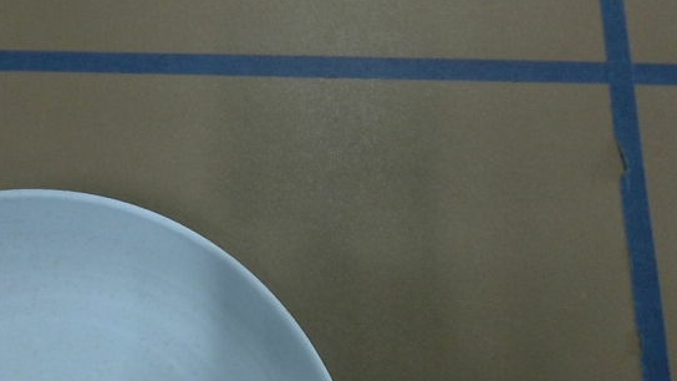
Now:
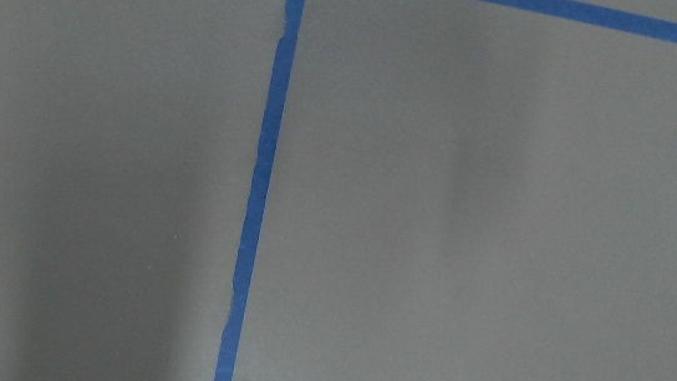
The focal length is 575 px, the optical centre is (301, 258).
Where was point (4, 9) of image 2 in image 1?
[250, 194]
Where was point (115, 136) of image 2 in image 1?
[428, 340]
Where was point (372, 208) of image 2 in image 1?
out of view
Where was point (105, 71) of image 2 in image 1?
[398, 252]
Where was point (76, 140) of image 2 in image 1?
[373, 354]
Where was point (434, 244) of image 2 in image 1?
out of view
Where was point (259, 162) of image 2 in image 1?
[651, 346]
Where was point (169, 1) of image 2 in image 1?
[467, 152]
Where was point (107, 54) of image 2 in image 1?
[397, 229]
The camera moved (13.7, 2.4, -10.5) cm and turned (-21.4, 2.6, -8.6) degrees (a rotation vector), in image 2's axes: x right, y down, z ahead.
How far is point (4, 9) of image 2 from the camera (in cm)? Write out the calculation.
Same point in image 1: (250, 194)
Lens distortion: small
Corrected for the turn = (250, 194) rotated by (21.4, -2.6, 8.6) degrees = (244, -55)
Parallax in x = 244 - 4 = 240 px
Pixels from centre = 244 - 301 = -57 px
Depth = (focal length × move right - pixels from centre × move ahead) / parallax = (575 × 13.7 - (-57) × (-10.5)) / 240 = (7877.5 - 598.5) / 240 = 7279 / 240 = 30.3 cm
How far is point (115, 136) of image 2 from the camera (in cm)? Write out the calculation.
Same point in image 1: (428, 340)
Lens distortion: small
Corrected for the turn = (428, 340) rotated by (21.4, -2.6, 8.6) degrees = (405, 140)
Parallax in x = 405 - 115 = 290 px
Pixels from centre = 405 - 301 = 104 px
Depth = (focal length × move right - pixels from centre × move ahead) / parallax = (575 × 13.7 - 104 × (-10.5)) / 290 = (7877.5 - (-1092)) / 290 = 8969.5 / 290 = 30.9 cm
